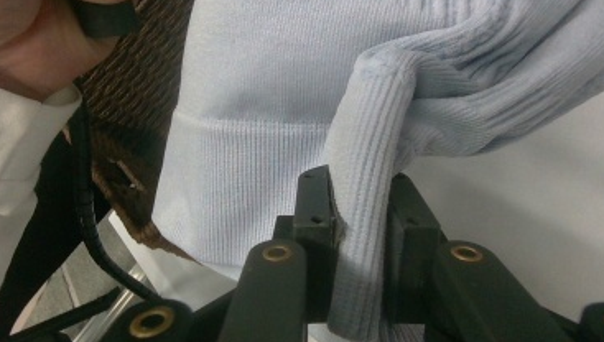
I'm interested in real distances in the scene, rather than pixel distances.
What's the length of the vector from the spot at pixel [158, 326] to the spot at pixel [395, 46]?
Straight line: 8.0 cm.
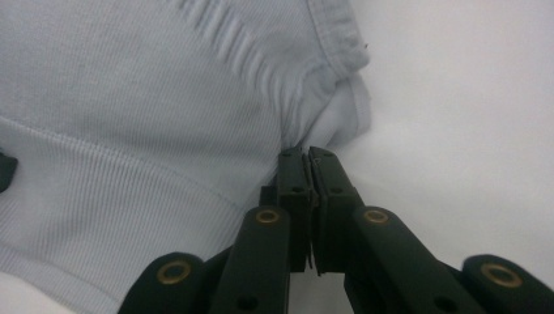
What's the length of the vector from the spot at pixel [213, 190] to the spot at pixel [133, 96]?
Straight line: 4.2 cm.
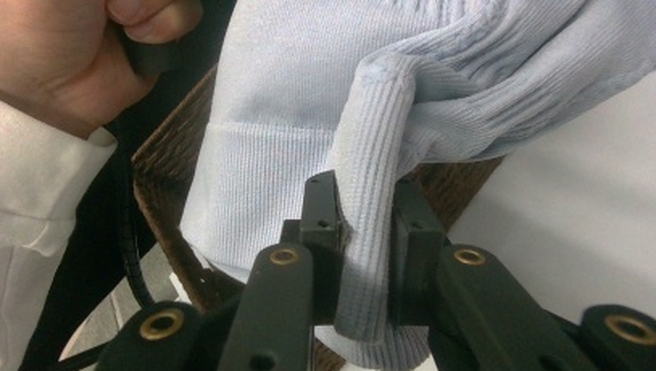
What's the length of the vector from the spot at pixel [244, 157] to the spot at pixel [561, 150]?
Straight line: 26.0 cm.
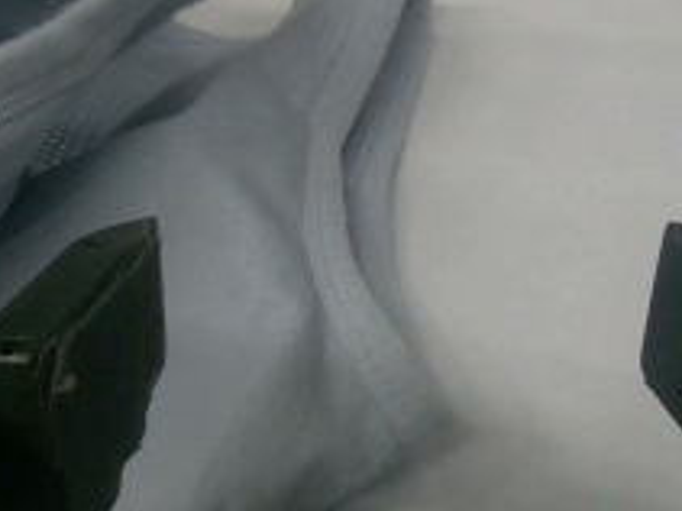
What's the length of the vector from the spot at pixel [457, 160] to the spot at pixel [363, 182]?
Straight line: 3.3 cm.
